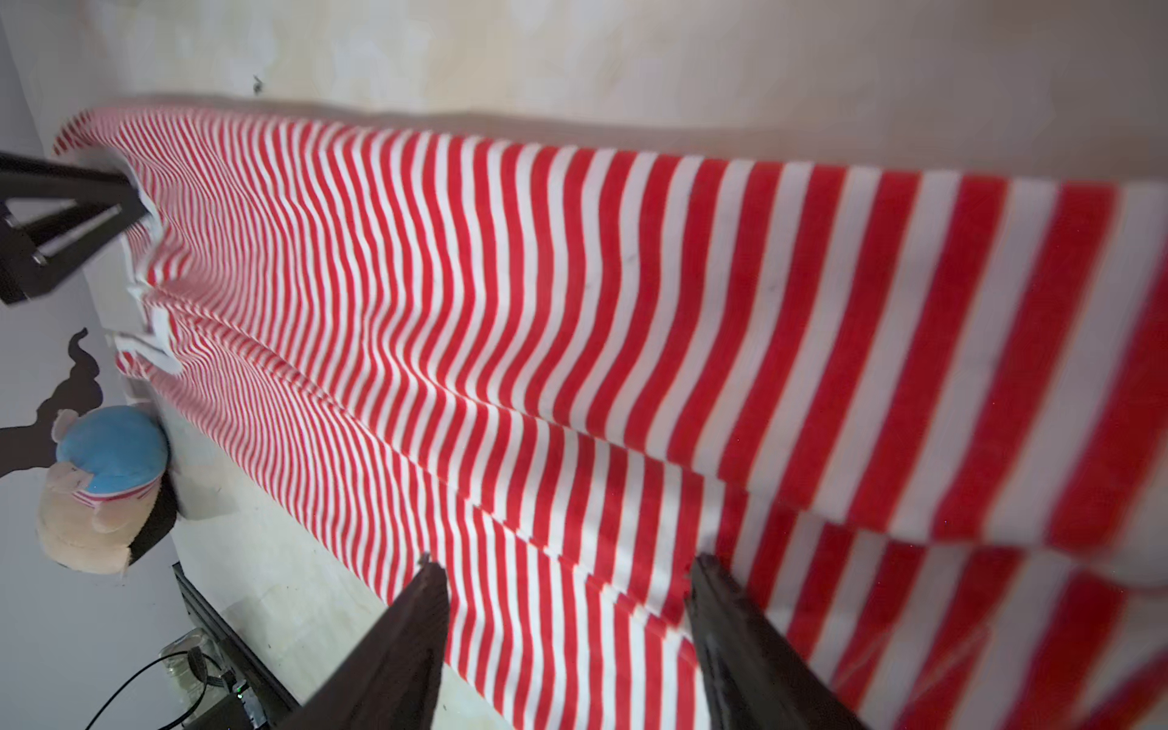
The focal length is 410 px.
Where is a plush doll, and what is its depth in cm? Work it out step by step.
Position in the image: (99, 497)
Endpoints: (89, 572), (116, 406)
Span in pixels = √((116 − 89)² + (572 − 406)²) = 168 px
True span ≈ 16.2 cm
Depth = focal length × true span ÷ span in pixels = 410 × 16.2 ÷ 168 = 39.5 cm
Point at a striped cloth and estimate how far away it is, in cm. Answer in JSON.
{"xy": [549, 366], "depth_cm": 10.9}
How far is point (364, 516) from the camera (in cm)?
19.2
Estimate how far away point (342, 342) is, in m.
0.165
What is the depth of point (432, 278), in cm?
12.6
